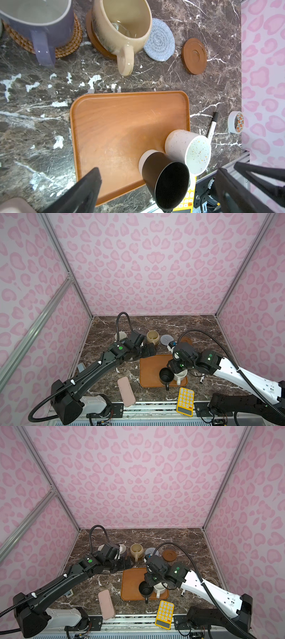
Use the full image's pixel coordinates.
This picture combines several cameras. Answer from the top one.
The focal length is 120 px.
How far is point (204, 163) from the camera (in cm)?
30.3
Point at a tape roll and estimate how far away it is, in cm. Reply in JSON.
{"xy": [235, 122], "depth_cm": 50.6}
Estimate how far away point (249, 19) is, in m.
0.585
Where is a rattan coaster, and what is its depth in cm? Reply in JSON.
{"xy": [69, 46], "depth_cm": 22.9}
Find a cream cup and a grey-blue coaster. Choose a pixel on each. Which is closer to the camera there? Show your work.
Cream cup: pixel (123, 26), depth ≈ 27.0 cm
Grey-blue coaster: pixel (159, 39), depth ≈ 32.7 cm
Comparison: 27.0 < 32.7
Answer: cream cup
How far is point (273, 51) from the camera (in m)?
0.523
